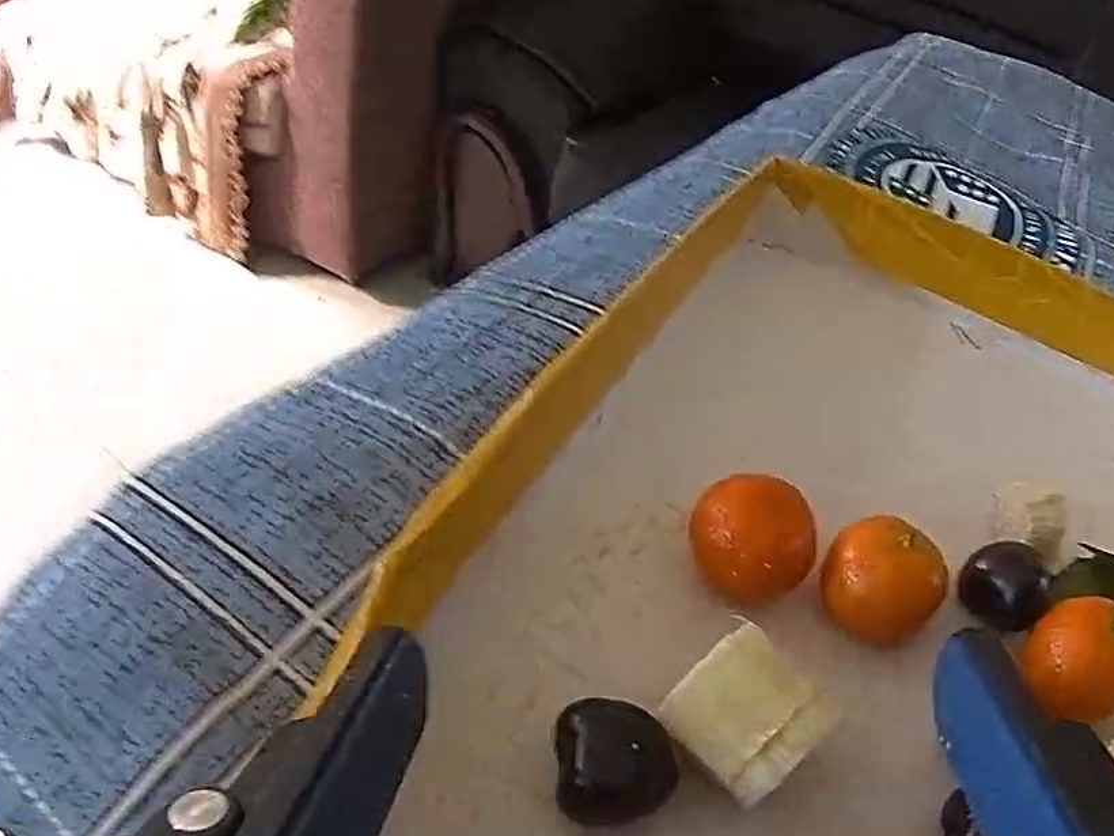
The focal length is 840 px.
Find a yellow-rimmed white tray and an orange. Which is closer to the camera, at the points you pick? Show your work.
Yellow-rimmed white tray: pixel (833, 337), depth ≈ 32.7 cm
Orange: pixel (886, 577), depth ≈ 21.4 cm
Compare the depths: 21.4 < 32.7
Answer: orange
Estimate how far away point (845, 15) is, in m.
1.435
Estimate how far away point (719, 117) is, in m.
1.399
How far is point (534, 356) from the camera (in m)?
0.279
